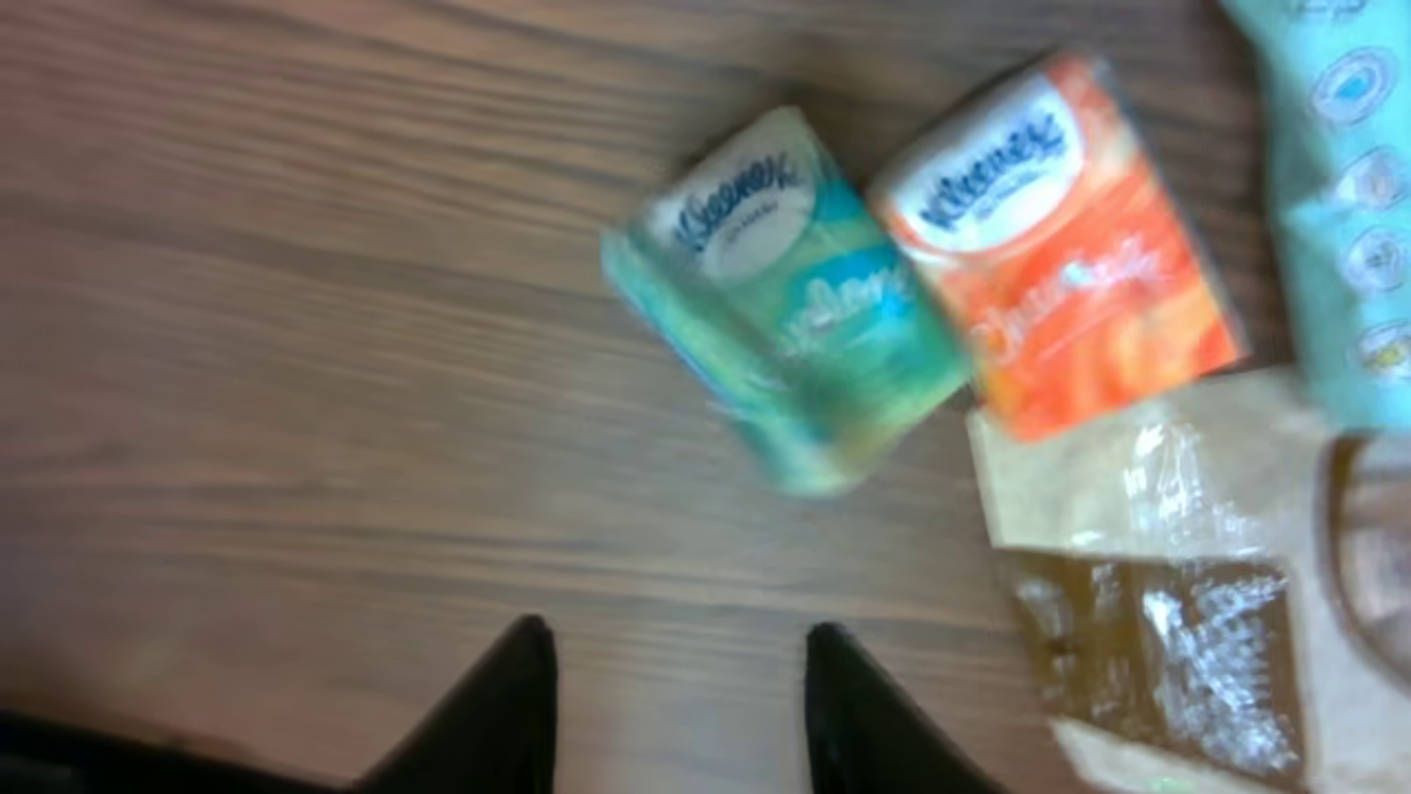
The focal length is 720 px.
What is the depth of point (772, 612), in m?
0.25
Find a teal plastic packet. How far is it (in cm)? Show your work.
Location: (757, 265)
Endpoints: (689, 176), (888, 448)
Span in the image = √((888 − 689)² + (448 − 176)²) = 337 px
Actual span ≈ 7.9 cm
Distance = focal length × actual span / span in the image = 720 × 7.9 / 337 = 16.9 cm
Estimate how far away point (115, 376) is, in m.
0.24
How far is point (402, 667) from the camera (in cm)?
29.9
